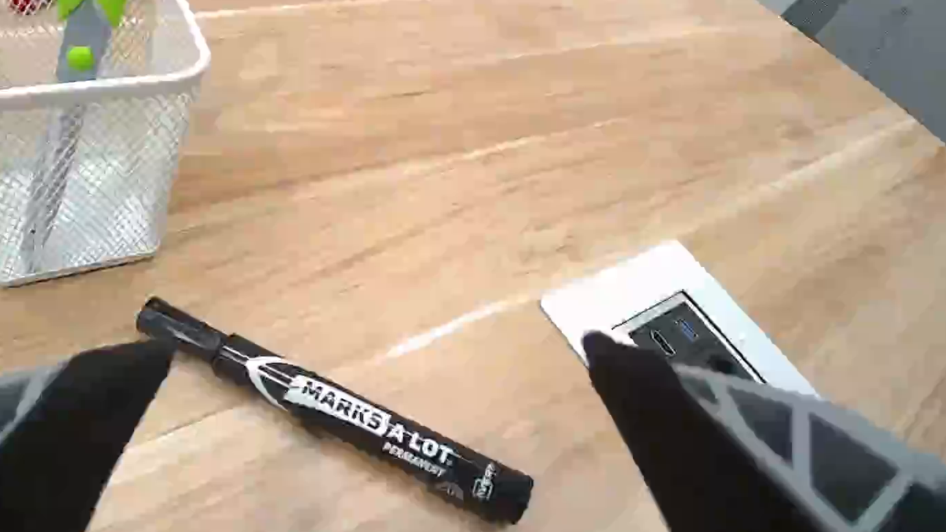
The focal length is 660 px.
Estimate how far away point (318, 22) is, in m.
0.465
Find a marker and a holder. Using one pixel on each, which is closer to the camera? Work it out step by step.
Marker: at (337, 410), depth ≈ 24.3 cm
Holder: at (49, 116), depth ≈ 20.0 cm
Comparison: 20.0 < 24.3
Closer to the camera: holder
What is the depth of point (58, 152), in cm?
21.4
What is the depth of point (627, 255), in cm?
37.2
